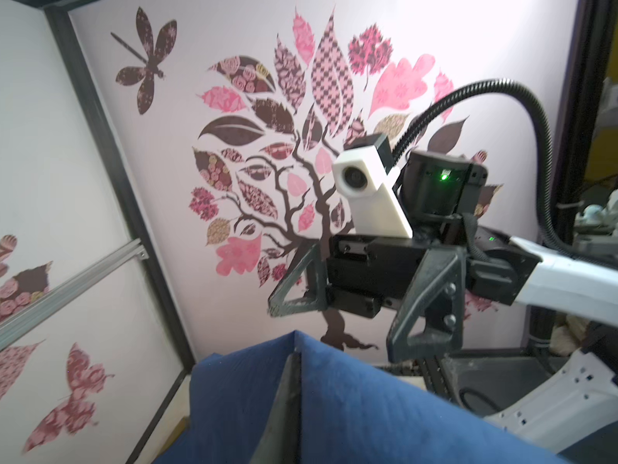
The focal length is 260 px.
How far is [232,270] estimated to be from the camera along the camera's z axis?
0.754 m

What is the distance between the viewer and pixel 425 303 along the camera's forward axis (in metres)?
0.164

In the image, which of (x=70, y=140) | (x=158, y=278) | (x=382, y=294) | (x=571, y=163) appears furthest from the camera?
(x=158, y=278)

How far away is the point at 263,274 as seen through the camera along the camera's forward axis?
748 millimetres

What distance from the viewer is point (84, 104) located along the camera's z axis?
22.79 inches

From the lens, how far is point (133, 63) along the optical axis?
561mm

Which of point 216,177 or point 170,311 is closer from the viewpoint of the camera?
point 216,177

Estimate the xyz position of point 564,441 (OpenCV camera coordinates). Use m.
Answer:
(0.333, 0.257, 0.360)

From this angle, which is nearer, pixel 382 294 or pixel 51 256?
pixel 382 294

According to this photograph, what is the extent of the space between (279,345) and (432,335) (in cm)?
12.7

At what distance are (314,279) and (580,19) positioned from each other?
64.3cm

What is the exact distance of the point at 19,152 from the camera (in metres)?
0.466

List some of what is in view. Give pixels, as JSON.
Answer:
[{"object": "napkin", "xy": [368, 401]}]

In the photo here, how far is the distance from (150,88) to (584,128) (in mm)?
889

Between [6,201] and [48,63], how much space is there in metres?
0.288

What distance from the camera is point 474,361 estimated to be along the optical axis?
2.401 ft

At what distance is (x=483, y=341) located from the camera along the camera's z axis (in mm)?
751

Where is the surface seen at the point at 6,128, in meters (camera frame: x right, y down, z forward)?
(-0.552, -0.176, 0.447)
